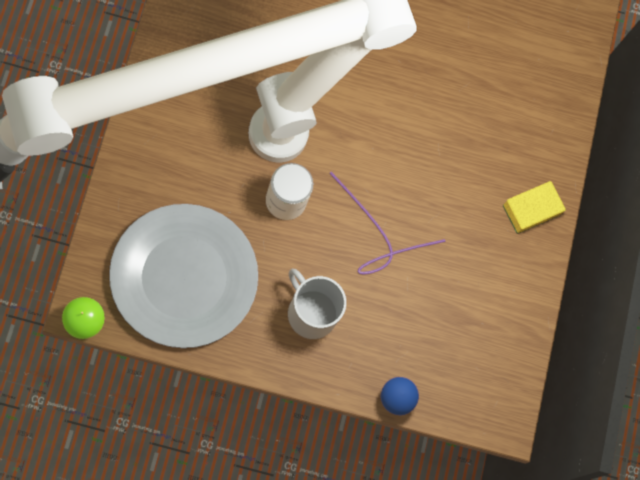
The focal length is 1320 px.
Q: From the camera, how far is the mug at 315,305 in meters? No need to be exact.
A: 2.4 m
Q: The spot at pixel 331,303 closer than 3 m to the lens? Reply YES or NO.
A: YES
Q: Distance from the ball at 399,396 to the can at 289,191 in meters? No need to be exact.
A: 0.4 m
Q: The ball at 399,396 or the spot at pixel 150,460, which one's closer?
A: the ball at 399,396
